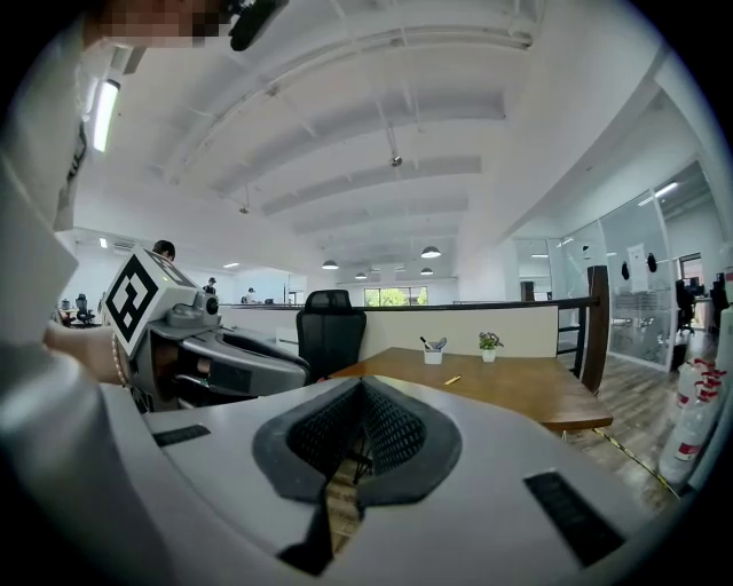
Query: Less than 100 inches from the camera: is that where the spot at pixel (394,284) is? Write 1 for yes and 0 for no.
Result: 0
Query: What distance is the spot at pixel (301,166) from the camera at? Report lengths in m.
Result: Around 2.876 meters.
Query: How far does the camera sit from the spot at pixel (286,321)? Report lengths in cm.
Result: Around 139.6 centimeters.
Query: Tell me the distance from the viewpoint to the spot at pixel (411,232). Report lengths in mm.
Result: Around 5401 millimeters.
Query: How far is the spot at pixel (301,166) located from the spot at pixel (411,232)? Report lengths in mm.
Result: Around 3789 millimeters.
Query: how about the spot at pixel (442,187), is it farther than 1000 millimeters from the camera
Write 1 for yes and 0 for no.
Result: 1
